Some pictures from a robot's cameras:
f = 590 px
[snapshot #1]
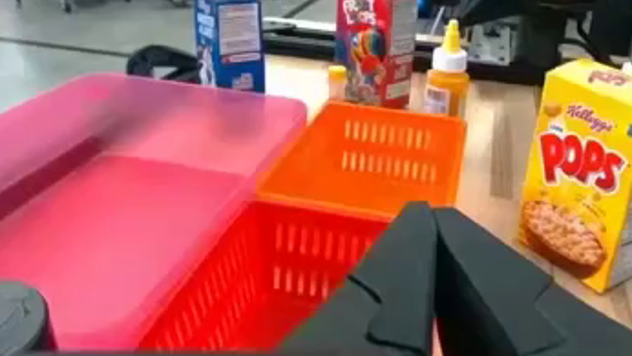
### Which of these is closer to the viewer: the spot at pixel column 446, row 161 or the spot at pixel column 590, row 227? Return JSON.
{"result": "spot at pixel column 590, row 227"}

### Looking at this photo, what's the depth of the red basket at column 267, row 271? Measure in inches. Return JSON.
{"result_in": 13.4}

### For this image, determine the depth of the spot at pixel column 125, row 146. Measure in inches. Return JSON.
{"result_in": 19.4}

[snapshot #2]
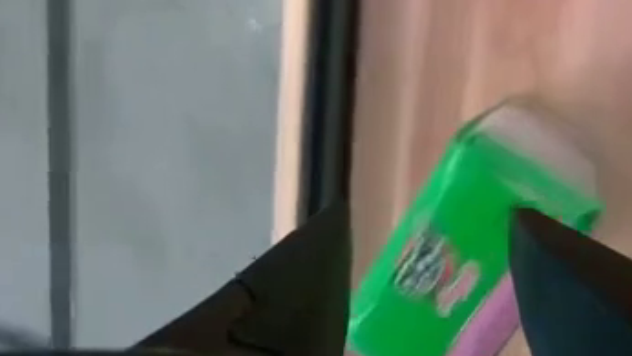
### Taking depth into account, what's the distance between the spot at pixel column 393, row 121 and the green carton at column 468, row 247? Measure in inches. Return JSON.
{"result_in": 5.4}

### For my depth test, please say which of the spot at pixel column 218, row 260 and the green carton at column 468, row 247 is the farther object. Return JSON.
{"result": "spot at pixel column 218, row 260"}

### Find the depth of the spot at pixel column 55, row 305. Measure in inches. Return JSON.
{"result_in": 63.1}

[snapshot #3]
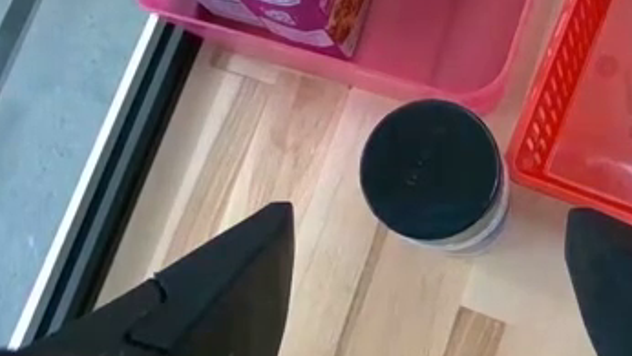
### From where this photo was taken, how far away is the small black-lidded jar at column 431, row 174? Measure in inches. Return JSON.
{"result_in": 7.1}

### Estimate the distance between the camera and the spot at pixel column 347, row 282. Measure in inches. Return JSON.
{"result_in": 11.6}

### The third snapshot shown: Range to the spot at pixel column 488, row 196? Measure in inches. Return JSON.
{"result_in": 6.9}

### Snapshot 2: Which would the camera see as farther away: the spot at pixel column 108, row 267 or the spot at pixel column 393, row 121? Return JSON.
{"result": "spot at pixel column 108, row 267"}

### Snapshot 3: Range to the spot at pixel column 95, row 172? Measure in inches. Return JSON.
{"result_in": 13.3}

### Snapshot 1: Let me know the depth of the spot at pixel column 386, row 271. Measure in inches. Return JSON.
{"result_in": 3.1}

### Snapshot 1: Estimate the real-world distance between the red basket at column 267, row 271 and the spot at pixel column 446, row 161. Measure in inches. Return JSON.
{"result_in": 6.9}

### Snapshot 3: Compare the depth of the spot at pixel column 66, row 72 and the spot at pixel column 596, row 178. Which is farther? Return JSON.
{"result": "spot at pixel column 66, row 72"}

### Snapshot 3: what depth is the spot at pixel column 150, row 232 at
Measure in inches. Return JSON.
{"result_in": 13.2}

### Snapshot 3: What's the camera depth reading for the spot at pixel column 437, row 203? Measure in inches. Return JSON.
{"result_in": 7.0}

